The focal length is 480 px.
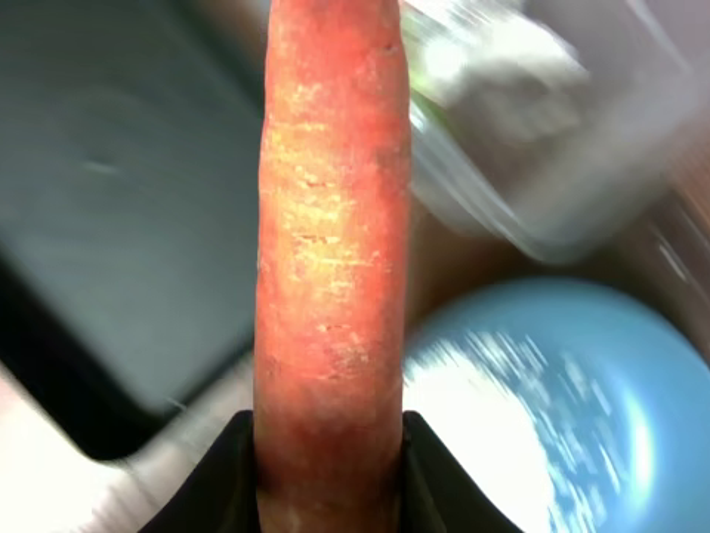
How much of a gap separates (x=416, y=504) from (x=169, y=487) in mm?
245

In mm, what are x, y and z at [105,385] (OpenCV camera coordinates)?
(-138, 66, 258)

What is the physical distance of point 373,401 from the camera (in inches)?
2.85

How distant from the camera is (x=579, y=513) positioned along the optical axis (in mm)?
283

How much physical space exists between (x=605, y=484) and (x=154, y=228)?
0.976 feet

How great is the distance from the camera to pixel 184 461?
0.266 metres

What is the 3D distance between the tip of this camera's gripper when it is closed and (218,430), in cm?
19.7

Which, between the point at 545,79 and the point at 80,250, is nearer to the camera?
the point at 80,250

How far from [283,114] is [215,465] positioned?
2.07 inches

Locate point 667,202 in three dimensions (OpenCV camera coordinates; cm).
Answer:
(18.5, -3.8, 29.1)

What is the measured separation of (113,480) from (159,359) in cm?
7.5

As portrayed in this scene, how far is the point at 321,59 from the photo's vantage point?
0.221 ft

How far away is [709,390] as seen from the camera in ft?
0.808

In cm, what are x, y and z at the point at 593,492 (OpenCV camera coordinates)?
(13.9, 13.2, 28.4)

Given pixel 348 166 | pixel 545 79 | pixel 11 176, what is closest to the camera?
pixel 348 166

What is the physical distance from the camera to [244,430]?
0.082 metres

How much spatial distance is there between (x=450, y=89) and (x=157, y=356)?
223 millimetres

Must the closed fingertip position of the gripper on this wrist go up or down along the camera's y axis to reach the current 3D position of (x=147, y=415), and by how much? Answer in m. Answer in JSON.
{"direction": "down", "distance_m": 0.049}

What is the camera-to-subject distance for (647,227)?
11.42 inches

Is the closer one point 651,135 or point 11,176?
point 11,176

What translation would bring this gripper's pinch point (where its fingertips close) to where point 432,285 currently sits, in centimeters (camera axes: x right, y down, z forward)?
(5.0, -2.3, 18.3)

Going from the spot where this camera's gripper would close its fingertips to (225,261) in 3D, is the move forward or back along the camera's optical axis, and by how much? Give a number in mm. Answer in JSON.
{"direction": "forward", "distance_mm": 169}

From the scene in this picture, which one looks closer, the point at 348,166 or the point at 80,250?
the point at 348,166

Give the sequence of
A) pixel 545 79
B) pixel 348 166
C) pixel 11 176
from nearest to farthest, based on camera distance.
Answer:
pixel 348 166 < pixel 11 176 < pixel 545 79

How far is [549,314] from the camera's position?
0.277 meters

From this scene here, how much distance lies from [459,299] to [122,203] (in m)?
0.197

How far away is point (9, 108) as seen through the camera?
252 mm
